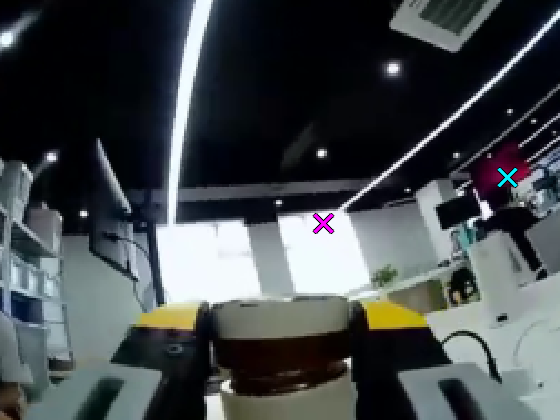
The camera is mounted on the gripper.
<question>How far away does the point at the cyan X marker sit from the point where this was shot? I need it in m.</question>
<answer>about 2.30 m</answer>
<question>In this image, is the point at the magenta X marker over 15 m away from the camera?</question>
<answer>no</answer>
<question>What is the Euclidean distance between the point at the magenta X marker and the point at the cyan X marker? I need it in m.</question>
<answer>about 3.95 m</answer>
